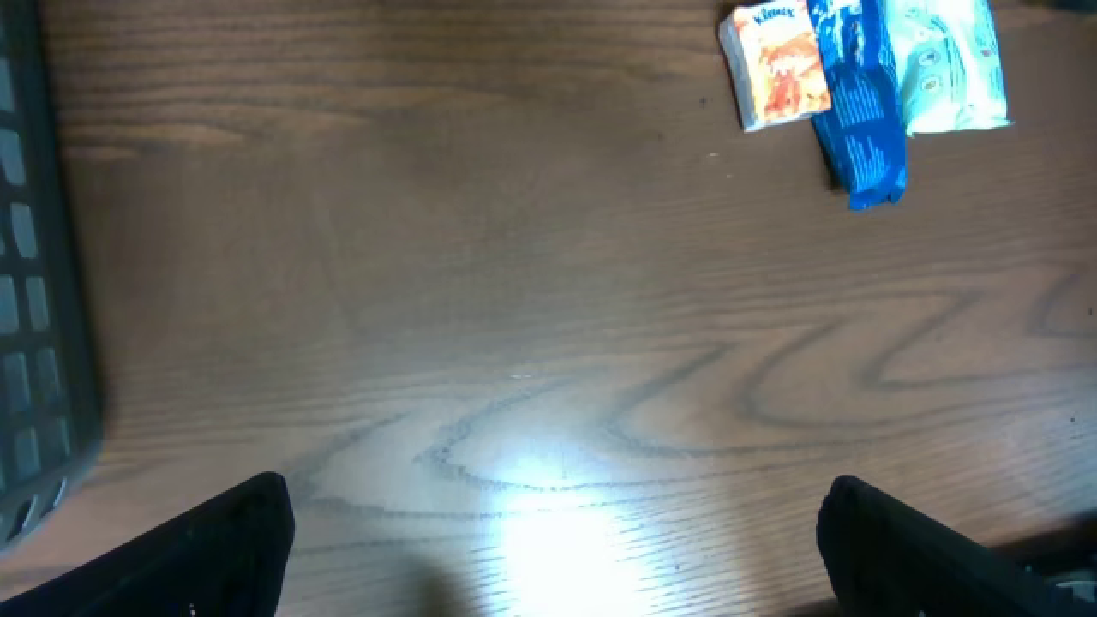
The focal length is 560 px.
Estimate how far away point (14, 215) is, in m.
0.266
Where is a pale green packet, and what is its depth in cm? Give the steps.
Position in the image: (938, 28)
Edge pixels: (896, 71), (997, 54)
Span in pixels = √((997 - 896)² + (71 - 54)²) = 102 px
True span ≈ 7.1 cm
Distance from the camera = focal length × true span / span in pixels = 560 × 7.1 / 102 = 39.0 cm
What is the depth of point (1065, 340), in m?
0.426
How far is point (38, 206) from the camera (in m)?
0.287
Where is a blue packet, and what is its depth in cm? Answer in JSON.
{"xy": [859, 129], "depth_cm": 36.4}
